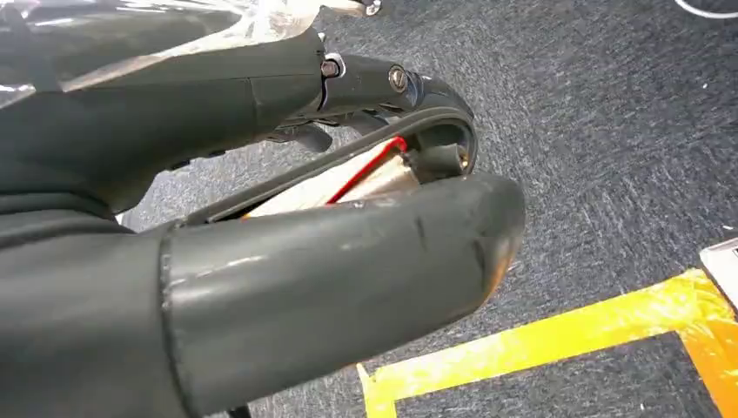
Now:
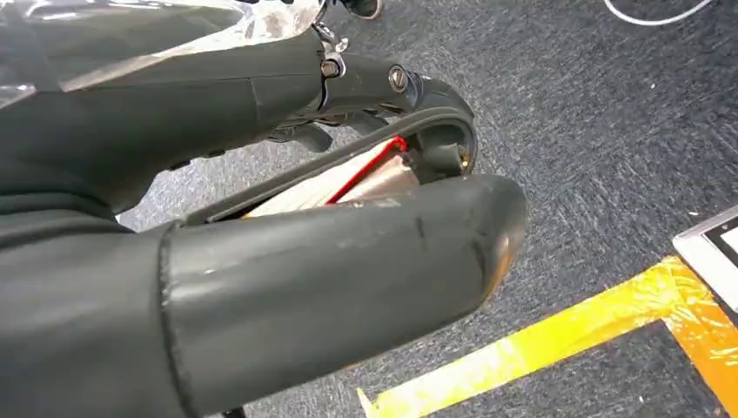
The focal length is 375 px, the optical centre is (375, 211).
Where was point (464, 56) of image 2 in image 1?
[502, 32]
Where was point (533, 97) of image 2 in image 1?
[571, 84]
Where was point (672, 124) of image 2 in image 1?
[719, 129]
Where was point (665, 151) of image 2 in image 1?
[707, 159]
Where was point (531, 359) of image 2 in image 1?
[534, 353]
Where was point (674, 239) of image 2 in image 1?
[703, 251]
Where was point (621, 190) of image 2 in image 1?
[653, 194]
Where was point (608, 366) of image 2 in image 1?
[613, 370]
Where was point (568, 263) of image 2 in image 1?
[585, 263]
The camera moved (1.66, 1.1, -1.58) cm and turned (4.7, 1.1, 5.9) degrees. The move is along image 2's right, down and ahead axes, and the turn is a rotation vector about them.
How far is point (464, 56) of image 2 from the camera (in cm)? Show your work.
In image 1: (502, 32)
Lens distortion: small
Corrected for the turn = (502, 32) rotated by (-4.7, -1.1, -5.9) degrees = (473, 58)
Shift in x = 473 − 464 = 9 px, too small to triangulate
Estimated depth ≈ 85.3 cm
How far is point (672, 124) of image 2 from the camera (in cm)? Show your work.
In image 1: (719, 129)
Lens distortion: small
Corrected for the turn = (719, 129) rotated by (-4.7, -1.1, -5.9) degrees = (692, 129)
Shift in x = 692 − 672 = 20 px
Pixels from centre = 692 − 375 = 317 px
Depth = (focal length × move right − pixels from centre × move ahead) ÷ shift = (375 × 1.66 − 317 × (-1.58)) ÷ 20 = (622.5 − (-500.86)) ÷ 20 = 1123.36 ÷ 20 = 56.2 cm
